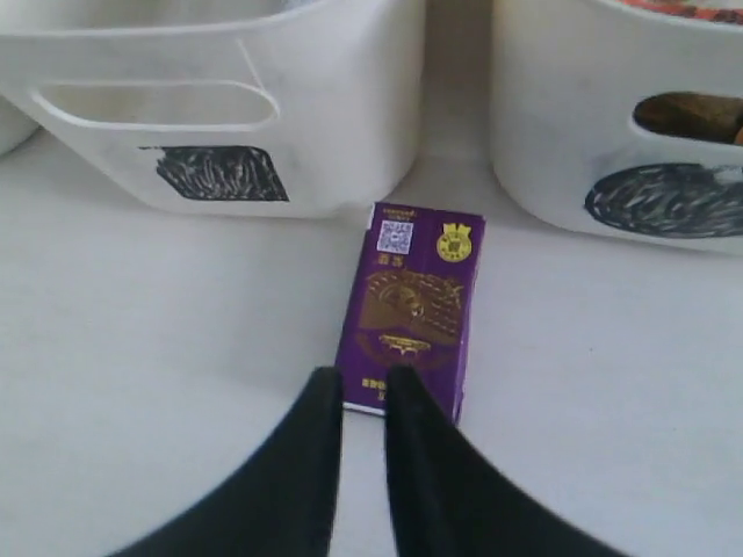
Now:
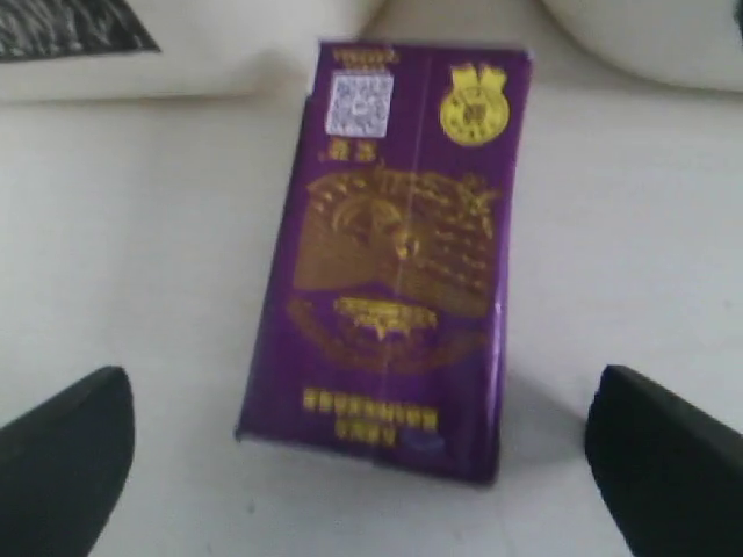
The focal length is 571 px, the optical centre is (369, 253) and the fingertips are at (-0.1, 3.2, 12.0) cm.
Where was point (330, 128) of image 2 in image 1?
[379, 247]
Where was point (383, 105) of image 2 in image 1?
[407, 237]
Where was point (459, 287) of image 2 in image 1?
[443, 332]
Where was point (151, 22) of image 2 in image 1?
[289, 191]
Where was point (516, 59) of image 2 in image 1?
[476, 220]
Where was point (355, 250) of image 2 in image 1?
[390, 311]
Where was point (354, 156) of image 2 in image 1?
[391, 262]
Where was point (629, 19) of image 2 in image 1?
[538, 197]
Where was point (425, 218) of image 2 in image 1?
[427, 297]
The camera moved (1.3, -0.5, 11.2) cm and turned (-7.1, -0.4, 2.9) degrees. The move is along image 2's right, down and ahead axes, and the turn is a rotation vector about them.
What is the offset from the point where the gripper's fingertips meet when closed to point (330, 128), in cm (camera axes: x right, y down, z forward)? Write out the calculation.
Match in image 1: (379, 247)
Lens distortion: small
Without the rotation = (379, 247) rotated by (7.1, 0.4, -2.9) degrees = (381, 175)
Parallax in x = 381 - 330 = 51 px
Pixels from centre = 381 - 369 = 12 px
Depth = (focal length * move right - pixels from centre * move ahead) / parallax = (571 * 1.3 - 12 * 11.2) / 51 = (742.3 - 134.4) / 51 = 607.9 / 51 = 11.9 cm
Right of the camera = (x - centre x) * depth / focal length = (330 - 369) * 11.9 / 571 = -0.8 cm
Down from the camera = (y - centre y) * depth / focal length = (128 - 253) * 11.9 / 571 = -2.6 cm
From the fingertips = (right, down, depth) - fingertips = (-0.8, -2.6, 11.9) - (-0.1, 3.2, 12.0) = (-0.7, -5.8, -0.1) cm
Between the fingers? no
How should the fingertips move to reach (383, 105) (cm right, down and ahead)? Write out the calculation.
Match in image 1: (407, 237)
Lens distortion: small
Without the rotation = (407, 237) rotated by (7.1, 0.4, -2.9) degrees = (409, 164)
Parallax in y = 164 - 105 = 59 px
Pixels from centre = 164 - 253 = -89 px
Depth = (focal length * move down - pixels from centre * move ahead) / parallax = (571 * (-0.5) - (-89) * 11.2) / 59 = (-285.5 - (-996.8)) / 59 = 711.3 / 59 = 12.1 cm
Right of the camera = (x - centre x) * depth / focal length = (383 - 369) * 12.1 / 571 = 0.3 cm
Down from the camera = (y - centre y) * depth / focal length = (105 - 253) * 12.1 / 571 = -3.1 cm
From the fingertips = (right, down, depth) - fingertips = (0.3, -3.1, 12.1) - (-0.1, 3.2, 12.0) = (0.4, -6.3, 0.1) cm
Between the fingers? no
